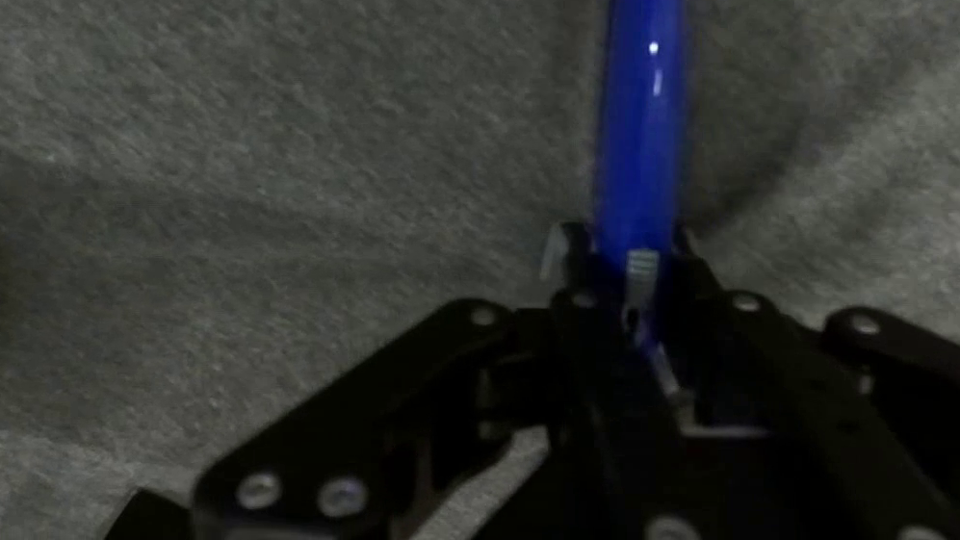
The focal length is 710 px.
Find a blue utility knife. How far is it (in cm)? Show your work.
Pixel: (643, 88)
Edges: (598, 156), (680, 158)
Span in pixels = sqrt((680 - 598)^2 + (158 - 156)^2) = 82 px
Physical span ≈ 1.6 cm
Depth = focal length * physical span / span in pixels = 710 * 1.6 / 82 = 13.9 cm
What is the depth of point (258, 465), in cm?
8.5
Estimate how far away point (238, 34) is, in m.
0.155
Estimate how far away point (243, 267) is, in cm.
17.8
